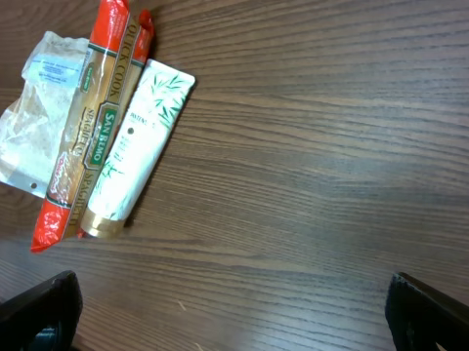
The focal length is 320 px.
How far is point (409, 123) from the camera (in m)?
0.267
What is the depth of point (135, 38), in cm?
34.2
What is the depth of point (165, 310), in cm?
38.4
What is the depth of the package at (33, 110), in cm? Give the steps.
Real size ≈ 21.2 cm
Endpoints: (8, 183), (59, 37)
Size in the image = √((59 − 8)² + (183 − 37)²) = 155 px
Distance = focal length × real size ÷ size in the image = 320 × 21.2 ÷ 155 = 43.8 cm
